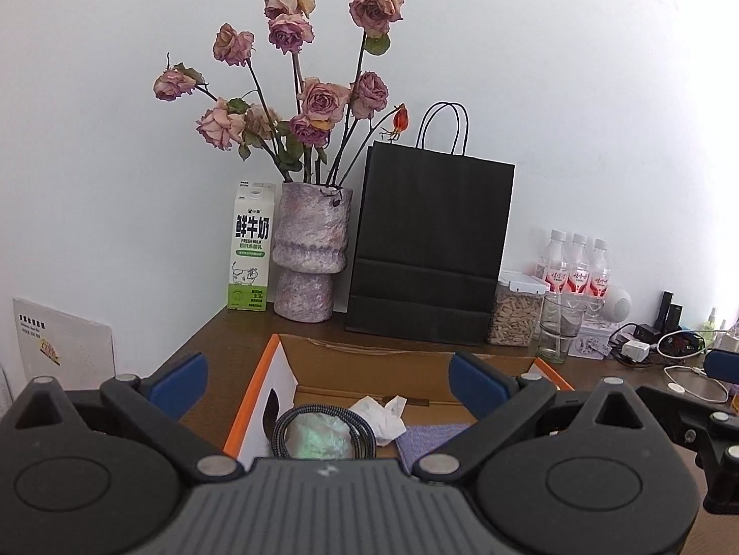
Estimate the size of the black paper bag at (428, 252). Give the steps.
Physical span ~ 32.3 cm
Edge pixels: (417, 339), (442, 152)
Span in pixels = sqrt((442 - 417)**2 + (339 - 152)**2) = 189 px
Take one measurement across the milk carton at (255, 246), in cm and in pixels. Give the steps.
Physical span ~ 6.9 cm
Edge pixels: (231, 244), (270, 248)
Span in pixels = sqrt((270 - 231)**2 + (248 - 244)**2) = 39 px
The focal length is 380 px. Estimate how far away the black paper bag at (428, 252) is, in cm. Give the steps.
Depth = focal length * physical span / span in pixels = 380 * 32.3 / 189 = 64.9 cm
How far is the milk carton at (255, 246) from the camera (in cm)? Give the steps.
Depth = focal length * physical span / span in pixels = 380 * 6.9 / 39 = 67.2 cm
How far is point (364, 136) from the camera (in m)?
0.683
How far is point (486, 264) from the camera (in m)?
0.607
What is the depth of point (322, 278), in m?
0.656
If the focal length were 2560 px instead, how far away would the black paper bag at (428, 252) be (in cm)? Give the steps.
Depth = focal length * physical span / span in pixels = 2560 * 32.3 / 189 = 437.5 cm
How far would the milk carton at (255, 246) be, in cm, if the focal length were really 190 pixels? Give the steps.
Depth = focal length * physical span / span in pixels = 190 * 6.9 / 39 = 33.6 cm
